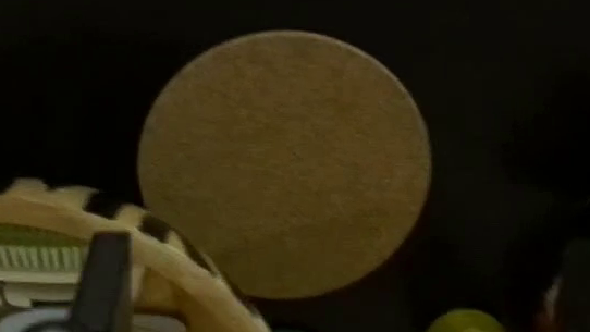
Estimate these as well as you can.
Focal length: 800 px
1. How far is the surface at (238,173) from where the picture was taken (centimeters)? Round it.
Roughly 50 centimetres
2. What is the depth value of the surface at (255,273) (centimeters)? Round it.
Roughly 53 centimetres
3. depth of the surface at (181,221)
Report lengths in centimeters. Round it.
Roughly 51 centimetres
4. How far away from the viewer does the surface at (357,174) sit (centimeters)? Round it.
Roughly 51 centimetres
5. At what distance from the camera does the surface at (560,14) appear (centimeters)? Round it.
Roughly 48 centimetres
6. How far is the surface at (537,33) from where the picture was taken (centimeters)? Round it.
Roughly 48 centimetres
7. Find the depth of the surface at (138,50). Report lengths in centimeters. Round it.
Roughly 47 centimetres
